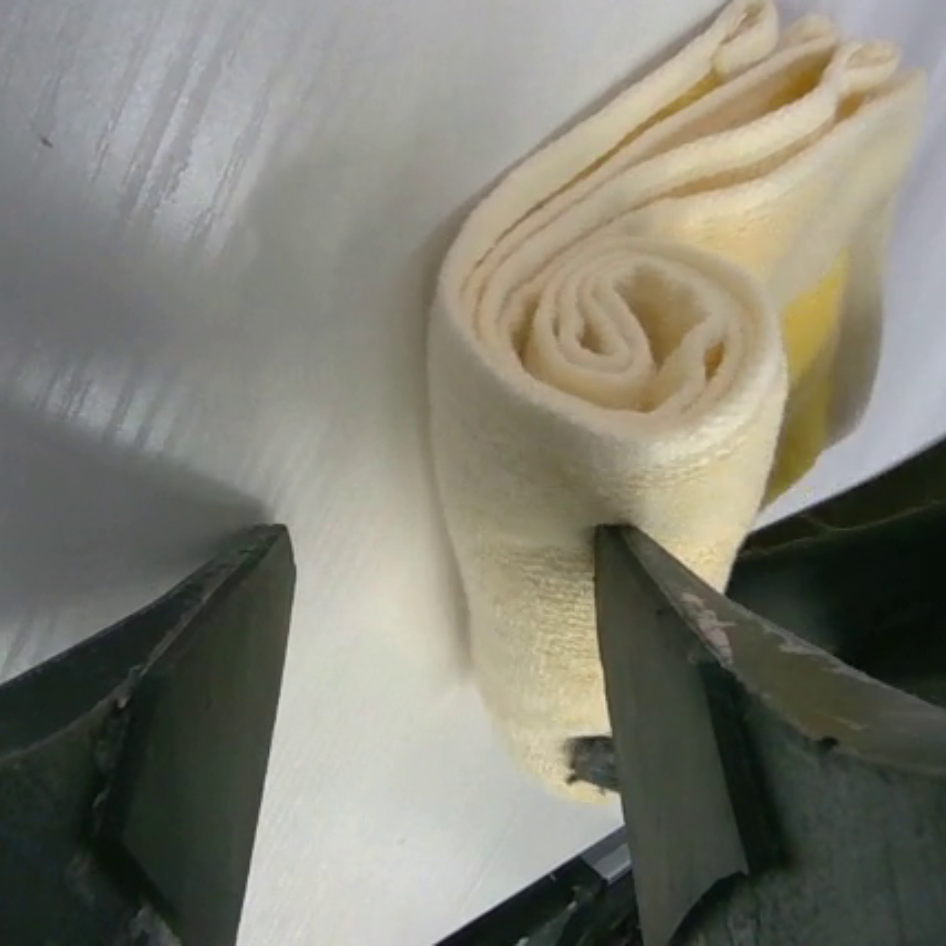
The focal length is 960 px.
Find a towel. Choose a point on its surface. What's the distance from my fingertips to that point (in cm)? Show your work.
Where the fingertips would meet: pixel (435, 538), depth ≈ 14.9 cm
Towel: pixel (657, 326), depth ≈ 15.3 cm
Forward = object depth − fingertip depth = 15.3 − 14.9 = 0.4 cm
Right of the fingertips ≈ 3.5 cm
Down from the fingertips ≈ -3.3 cm
Distance = √(forward² + right² + down²) = √(0.4² + 3.5² + (-3.3)²) = 4.8 cm
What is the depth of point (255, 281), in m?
0.12
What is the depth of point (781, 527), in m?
0.21
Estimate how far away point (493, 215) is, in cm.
14.4
